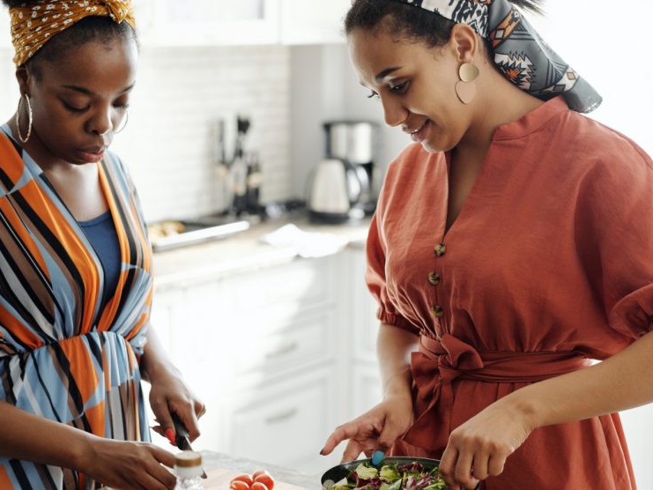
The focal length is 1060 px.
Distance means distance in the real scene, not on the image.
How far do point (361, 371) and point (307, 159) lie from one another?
102 centimetres

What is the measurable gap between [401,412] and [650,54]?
262cm

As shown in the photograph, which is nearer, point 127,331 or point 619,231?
point 619,231

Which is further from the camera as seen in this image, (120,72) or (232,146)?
(232,146)

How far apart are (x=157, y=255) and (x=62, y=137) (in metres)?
2.04

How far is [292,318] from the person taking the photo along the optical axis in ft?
12.8

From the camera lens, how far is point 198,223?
4025mm

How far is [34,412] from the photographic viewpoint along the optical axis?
1570mm

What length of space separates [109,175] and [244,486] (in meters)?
0.57

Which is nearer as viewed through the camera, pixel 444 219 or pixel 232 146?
pixel 444 219

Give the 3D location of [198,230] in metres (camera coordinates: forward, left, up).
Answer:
(3.89, 0.47, 0.05)

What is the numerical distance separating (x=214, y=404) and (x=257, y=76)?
4.86ft

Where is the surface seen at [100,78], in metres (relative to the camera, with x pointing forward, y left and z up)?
(1.57, 0.34, 0.25)

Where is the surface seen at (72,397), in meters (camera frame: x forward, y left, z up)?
(1.62, 0.39, -0.23)

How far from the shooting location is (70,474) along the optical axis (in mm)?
1626

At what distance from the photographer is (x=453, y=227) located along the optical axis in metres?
1.62

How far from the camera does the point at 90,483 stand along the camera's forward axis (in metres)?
1.65

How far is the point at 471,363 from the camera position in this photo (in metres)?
1.63

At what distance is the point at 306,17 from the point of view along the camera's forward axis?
13.4ft

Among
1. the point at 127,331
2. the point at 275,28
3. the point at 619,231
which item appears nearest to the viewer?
the point at 619,231

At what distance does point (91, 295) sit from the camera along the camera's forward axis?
163 cm

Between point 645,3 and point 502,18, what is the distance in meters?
2.53

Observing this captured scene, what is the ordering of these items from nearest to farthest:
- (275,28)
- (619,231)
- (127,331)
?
(619,231) < (127,331) < (275,28)
